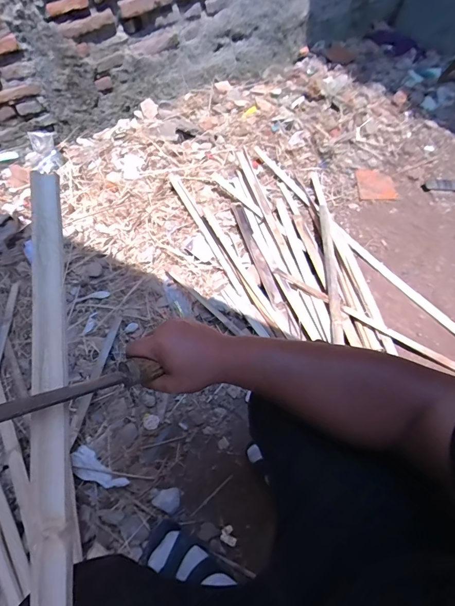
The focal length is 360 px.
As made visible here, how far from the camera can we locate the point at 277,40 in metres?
1.748

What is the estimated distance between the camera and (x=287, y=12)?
1.696 m

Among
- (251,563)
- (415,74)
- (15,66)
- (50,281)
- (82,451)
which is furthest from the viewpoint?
(415,74)

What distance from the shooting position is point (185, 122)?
1.443 metres

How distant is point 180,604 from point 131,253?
89.1cm

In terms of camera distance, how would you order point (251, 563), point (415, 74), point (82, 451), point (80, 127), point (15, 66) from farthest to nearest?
1. point (415, 74)
2. point (80, 127)
3. point (15, 66)
4. point (82, 451)
5. point (251, 563)

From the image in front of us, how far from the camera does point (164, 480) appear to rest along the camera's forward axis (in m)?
0.785

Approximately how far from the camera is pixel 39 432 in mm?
365

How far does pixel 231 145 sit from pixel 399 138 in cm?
69.6

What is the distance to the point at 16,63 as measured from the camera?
1.222m

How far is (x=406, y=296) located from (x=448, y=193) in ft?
1.627

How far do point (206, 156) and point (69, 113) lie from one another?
0.568 metres

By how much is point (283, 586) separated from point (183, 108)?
5.381 ft

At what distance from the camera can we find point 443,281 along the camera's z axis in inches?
41.03

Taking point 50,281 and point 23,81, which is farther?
point 23,81

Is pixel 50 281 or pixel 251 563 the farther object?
pixel 251 563

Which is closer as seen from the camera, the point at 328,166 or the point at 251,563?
the point at 251,563

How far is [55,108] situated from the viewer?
1.362m

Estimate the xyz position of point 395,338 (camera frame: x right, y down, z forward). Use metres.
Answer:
(0.435, 0.091, 0.928)

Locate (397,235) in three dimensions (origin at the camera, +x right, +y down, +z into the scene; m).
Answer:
(0.540, -0.215, 1.141)

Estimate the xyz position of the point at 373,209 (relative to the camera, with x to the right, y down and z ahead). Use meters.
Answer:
(0.498, -0.320, 1.220)

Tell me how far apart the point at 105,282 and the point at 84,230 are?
24.0 cm

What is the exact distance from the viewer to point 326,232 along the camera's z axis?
1099mm
